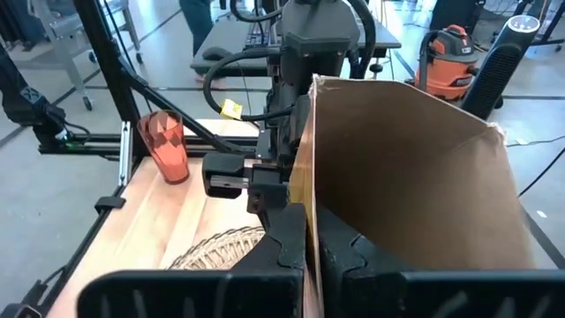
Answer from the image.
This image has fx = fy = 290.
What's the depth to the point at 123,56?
Approx. 23.5 inches
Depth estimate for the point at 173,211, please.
Approx. 24.1 inches
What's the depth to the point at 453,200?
Approx. 6.3 inches
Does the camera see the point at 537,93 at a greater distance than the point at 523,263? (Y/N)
Y
